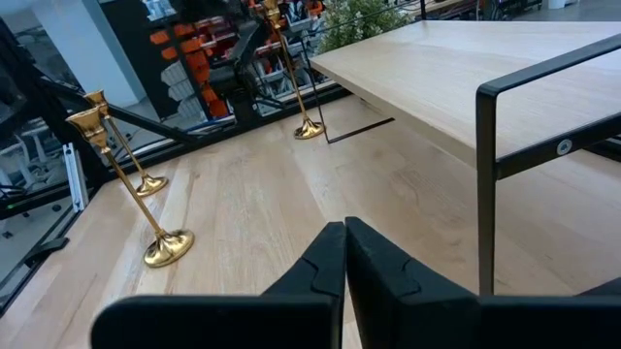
Q1. How far away is the brass candlestick located at [173, 242] from the hand's fingertips?
A1. 35.4 centimetres

